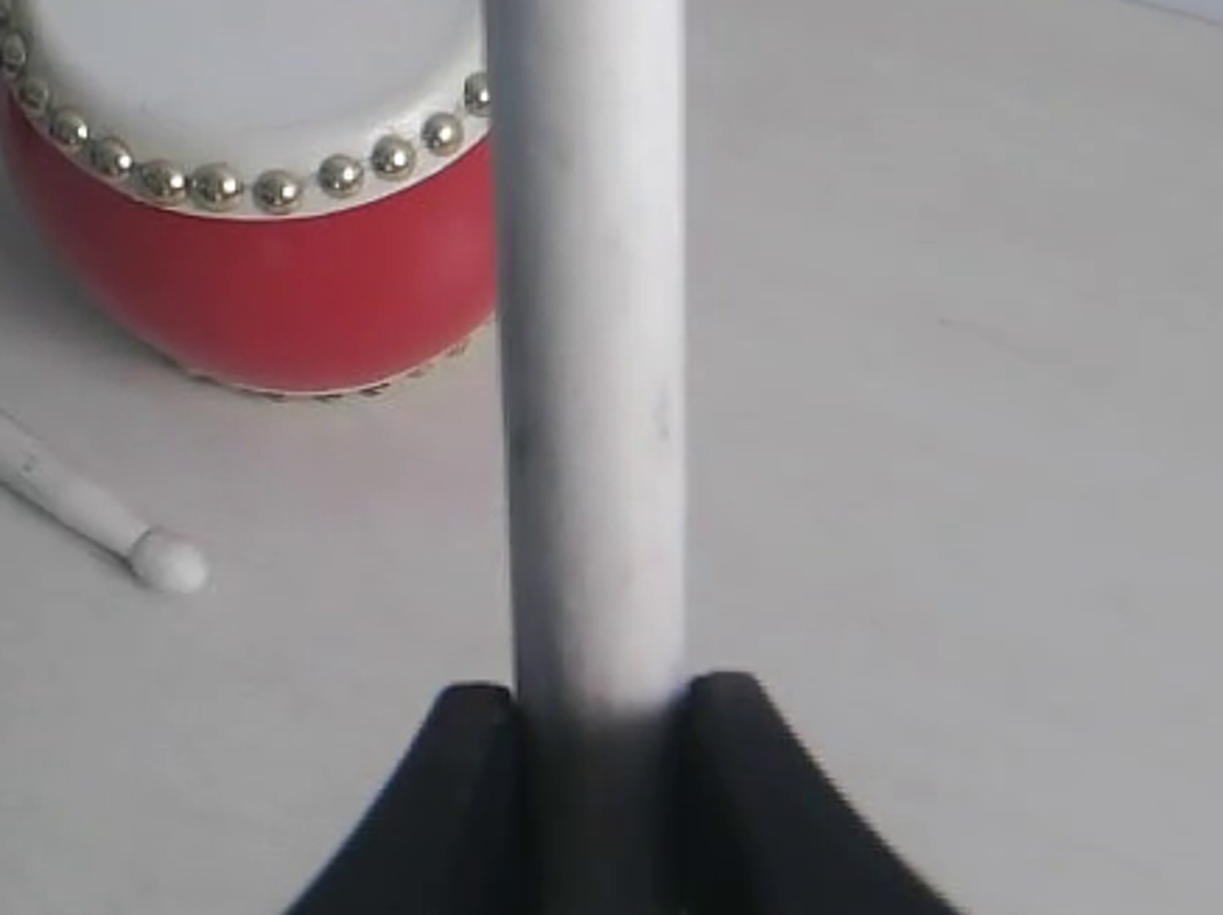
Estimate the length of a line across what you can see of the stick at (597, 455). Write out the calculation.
Real size: about 1.2 cm
Endpoints: (509, 456), (680, 455)
Size in the image = sqrt((680 - 509)^2 + (456 - 455)^2) = 171 px
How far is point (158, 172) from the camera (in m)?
0.283
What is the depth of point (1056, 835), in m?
0.332
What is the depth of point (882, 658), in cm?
34.9
